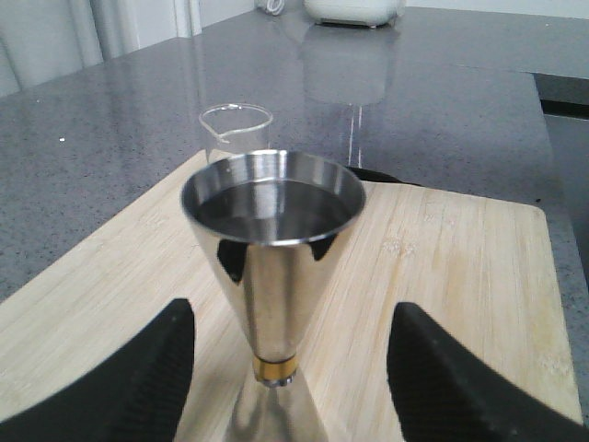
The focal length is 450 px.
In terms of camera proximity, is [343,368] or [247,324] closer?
[247,324]

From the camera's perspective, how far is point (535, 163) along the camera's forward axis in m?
0.433

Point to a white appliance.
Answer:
(355, 10)

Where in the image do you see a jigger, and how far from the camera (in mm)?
(276,285), 110 mm

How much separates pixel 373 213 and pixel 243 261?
8.83 inches

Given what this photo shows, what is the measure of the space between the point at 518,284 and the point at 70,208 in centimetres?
31.6

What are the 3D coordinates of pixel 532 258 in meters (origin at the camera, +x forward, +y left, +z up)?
(0.280, -0.145, -0.034)

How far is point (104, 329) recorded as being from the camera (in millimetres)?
226

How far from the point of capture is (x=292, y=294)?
0.376 feet

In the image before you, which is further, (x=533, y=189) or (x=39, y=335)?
(x=533, y=189)

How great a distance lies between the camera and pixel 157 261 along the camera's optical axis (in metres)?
0.271

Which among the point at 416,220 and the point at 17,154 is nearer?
the point at 416,220

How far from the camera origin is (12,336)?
0.221 meters

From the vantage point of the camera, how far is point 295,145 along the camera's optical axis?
457 mm

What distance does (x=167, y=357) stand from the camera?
9.0 cm

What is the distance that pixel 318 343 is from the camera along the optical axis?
220 millimetres

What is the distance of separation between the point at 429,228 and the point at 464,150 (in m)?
0.184

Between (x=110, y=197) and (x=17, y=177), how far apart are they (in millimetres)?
96

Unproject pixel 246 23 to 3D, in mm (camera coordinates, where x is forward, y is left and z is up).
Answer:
(978, 105, 384)
